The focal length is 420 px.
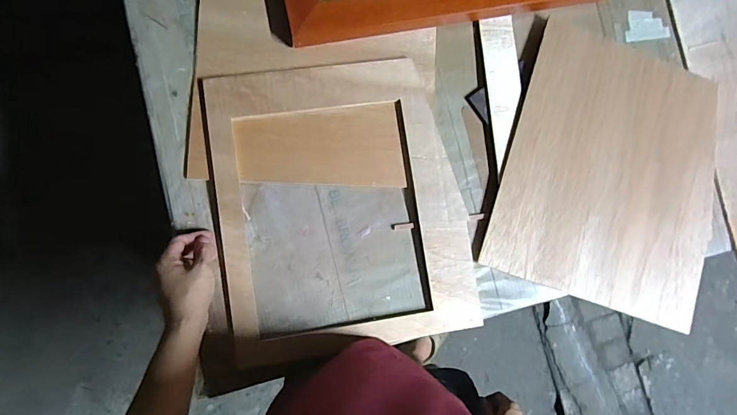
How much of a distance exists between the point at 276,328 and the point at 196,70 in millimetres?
381

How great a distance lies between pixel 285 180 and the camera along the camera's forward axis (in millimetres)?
620

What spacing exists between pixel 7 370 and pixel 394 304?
130.4cm

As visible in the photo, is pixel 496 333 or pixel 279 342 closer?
pixel 279 342

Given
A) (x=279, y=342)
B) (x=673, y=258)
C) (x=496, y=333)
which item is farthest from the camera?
(x=496, y=333)

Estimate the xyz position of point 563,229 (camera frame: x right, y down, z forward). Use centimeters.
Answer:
(29.4, 3.3, 63.9)

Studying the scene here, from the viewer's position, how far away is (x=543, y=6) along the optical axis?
66.9cm

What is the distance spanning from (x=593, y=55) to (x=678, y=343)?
126.7 cm

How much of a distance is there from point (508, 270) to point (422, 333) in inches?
6.20

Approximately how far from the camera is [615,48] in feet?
2.25

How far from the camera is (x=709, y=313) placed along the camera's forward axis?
4.796 feet

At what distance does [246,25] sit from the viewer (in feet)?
2.05

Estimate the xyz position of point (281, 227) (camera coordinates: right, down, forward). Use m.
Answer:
(-0.126, 0.029, 0.609)

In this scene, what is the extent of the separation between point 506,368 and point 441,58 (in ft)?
3.69

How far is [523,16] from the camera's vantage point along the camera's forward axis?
0.68 m

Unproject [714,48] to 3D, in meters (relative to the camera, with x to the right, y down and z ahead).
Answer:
(0.574, -0.263, 0.701)

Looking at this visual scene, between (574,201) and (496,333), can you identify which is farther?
(496,333)

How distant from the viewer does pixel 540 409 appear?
140.9cm

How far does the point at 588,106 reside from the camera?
2.162ft

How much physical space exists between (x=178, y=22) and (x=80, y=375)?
46.49 inches

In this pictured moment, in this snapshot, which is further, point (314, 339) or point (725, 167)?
point (725, 167)

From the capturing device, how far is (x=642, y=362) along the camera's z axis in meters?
1.46

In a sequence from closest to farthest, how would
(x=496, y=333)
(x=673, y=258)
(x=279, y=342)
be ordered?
(x=279, y=342) → (x=673, y=258) → (x=496, y=333)
